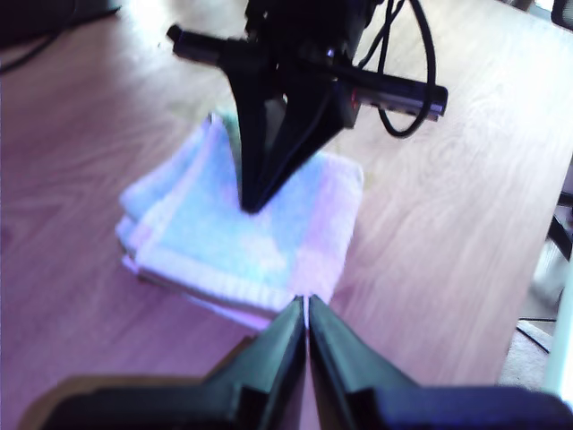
Q: Give me the range from the camera to pixel <414, 320>. Answer in millimetres. Tell me briefly.
A: Pixel <414, 320> has a depth from the camera of 246 millimetres.
Q: How distant is pixel <158, 295> from pixel <29, 64>? Answer in millimetres. Tell me briefly.
A: distance from pixel <29, 64> to pixel <158, 295> is roughly 248 millimetres
Q: how much further back is pixel <29, 64> compared to pixel <218, 220>
Answer in millimetres. Use a full sentence.
A: From the viewpoint, pixel <29, 64> is farther than pixel <218, 220> by approximately 97 millimetres.
Q: Which sits in front relative to the camera, pixel <48, 82> or pixel <122, 301>? Use a full sentence.
A: Comparing pixel <48, 82> with pixel <122, 301>, the nearer to the camera is pixel <122, 301>.
Q: what depth is pixel <158, 295> at
Answer in millimetres. Use a full sentence.
A: The distance between the camera and pixel <158, 295> comes out to 228 millimetres.
Q: how far apart pixel <218, 220> and pixel <48, 82>
Answer in millimetres. Tell me briefly.
A: The distance separating pixel <218, 220> and pixel <48, 82> is roughly 206 millimetres.
